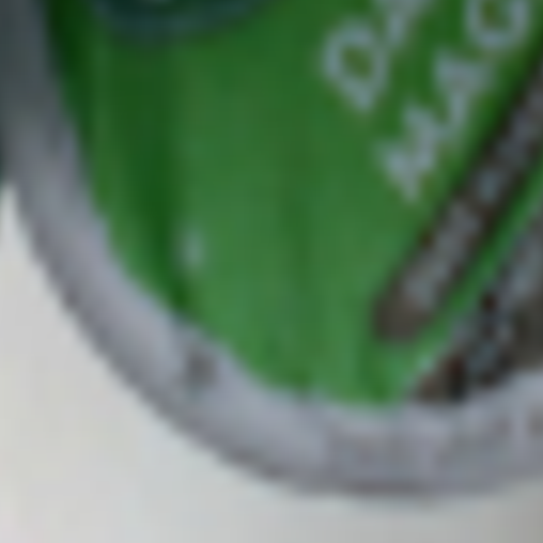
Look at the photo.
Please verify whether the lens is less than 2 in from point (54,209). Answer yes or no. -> no
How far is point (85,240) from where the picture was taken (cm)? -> 9.6 cm
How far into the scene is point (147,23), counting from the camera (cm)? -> 8.6 cm
